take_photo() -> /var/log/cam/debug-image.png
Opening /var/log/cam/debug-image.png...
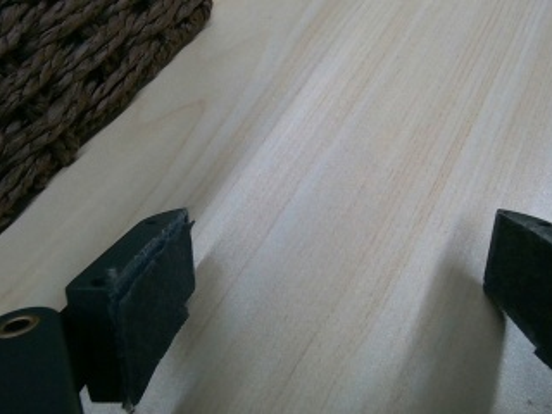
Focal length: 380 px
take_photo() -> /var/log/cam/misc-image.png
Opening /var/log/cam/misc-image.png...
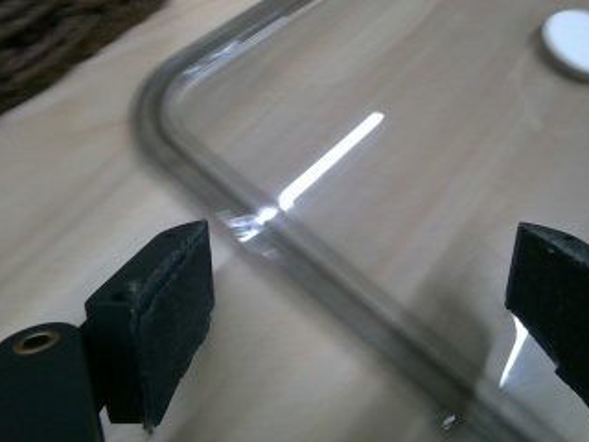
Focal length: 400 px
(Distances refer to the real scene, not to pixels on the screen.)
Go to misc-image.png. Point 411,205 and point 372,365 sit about 5 cm from each other.
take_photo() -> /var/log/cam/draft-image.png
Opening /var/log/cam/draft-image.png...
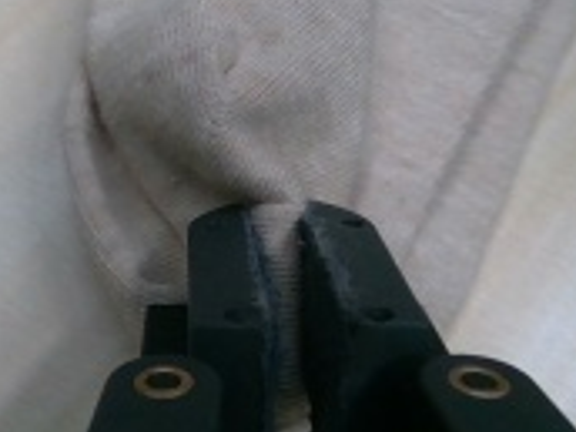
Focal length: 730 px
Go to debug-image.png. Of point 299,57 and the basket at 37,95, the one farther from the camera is point 299,57.
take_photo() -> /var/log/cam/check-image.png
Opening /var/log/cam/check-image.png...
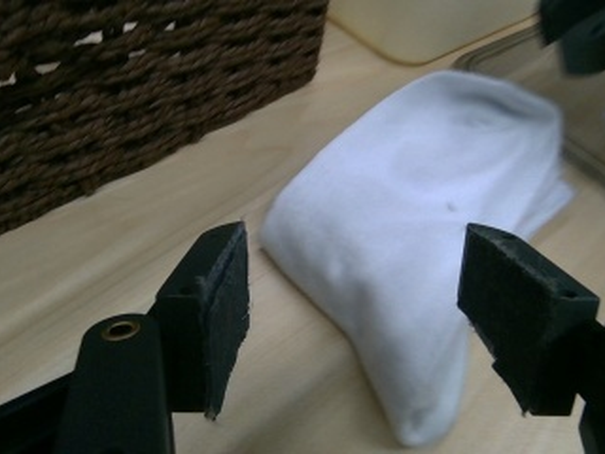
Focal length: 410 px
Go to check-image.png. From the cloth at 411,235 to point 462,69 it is 17 cm.
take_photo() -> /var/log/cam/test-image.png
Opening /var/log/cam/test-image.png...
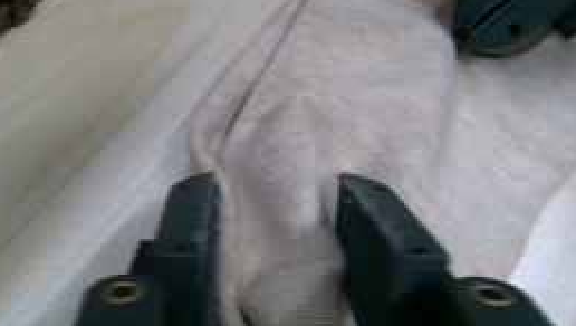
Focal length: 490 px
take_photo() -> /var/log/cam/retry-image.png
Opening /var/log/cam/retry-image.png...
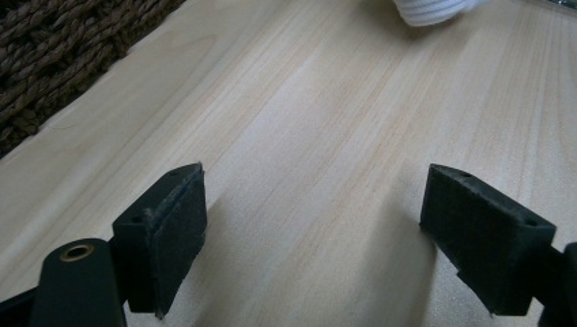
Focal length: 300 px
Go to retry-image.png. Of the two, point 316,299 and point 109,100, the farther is point 109,100.
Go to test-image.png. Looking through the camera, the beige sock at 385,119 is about 11 cm away.
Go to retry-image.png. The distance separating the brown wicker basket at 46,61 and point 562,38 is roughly 24 cm.
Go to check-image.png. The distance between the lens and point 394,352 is 13 cm.
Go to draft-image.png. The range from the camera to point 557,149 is 14 cm.
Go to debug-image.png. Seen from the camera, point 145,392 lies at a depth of 9 cm.
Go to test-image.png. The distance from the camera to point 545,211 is 13 cm.
